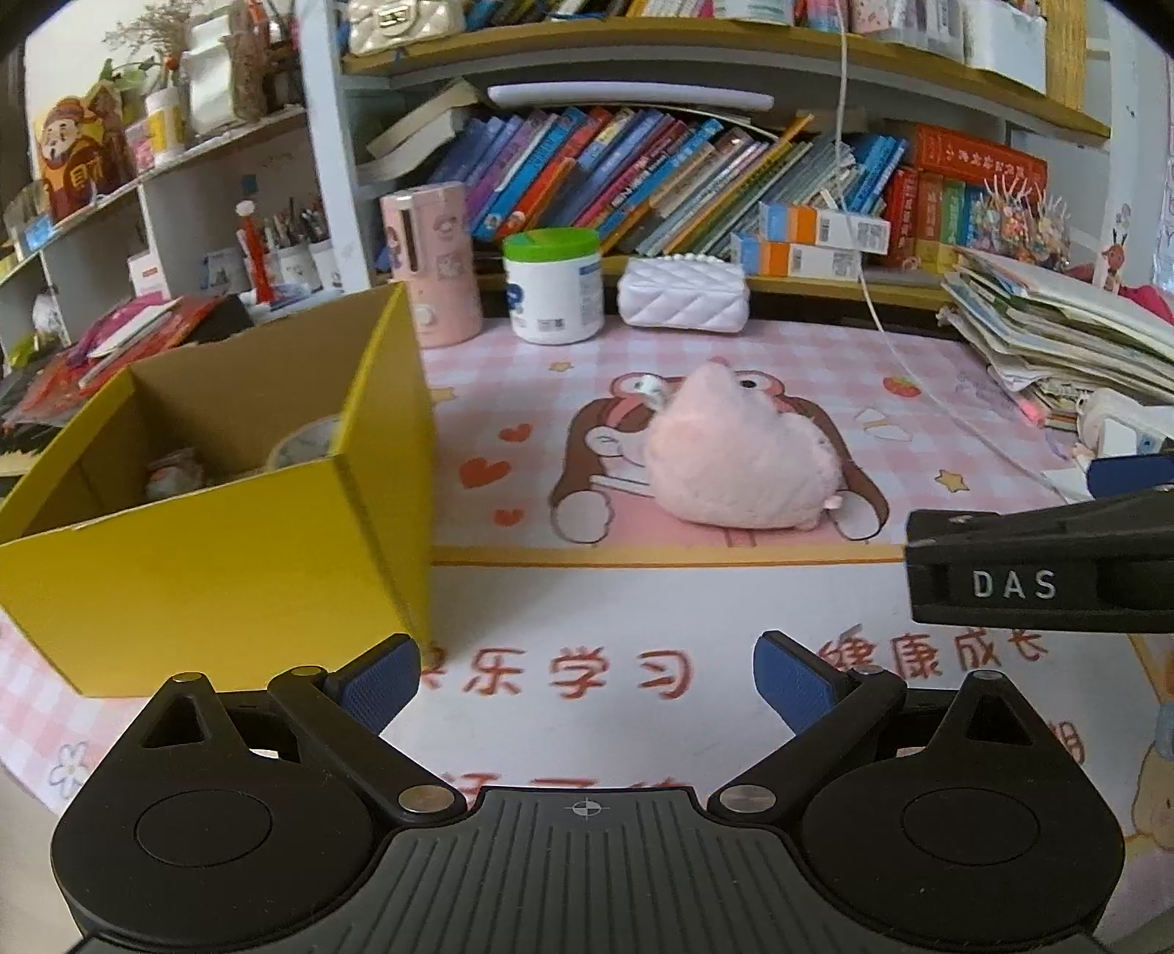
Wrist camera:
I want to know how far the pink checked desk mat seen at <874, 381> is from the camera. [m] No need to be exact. about 0.43m
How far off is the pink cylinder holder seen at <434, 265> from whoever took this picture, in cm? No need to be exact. about 47cm
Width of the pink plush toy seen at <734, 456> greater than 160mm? no
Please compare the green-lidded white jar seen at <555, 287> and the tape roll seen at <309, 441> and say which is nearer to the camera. the tape roll
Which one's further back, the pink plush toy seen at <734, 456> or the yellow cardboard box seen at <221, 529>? the pink plush toy
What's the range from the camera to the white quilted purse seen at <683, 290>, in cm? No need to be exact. about 47cm
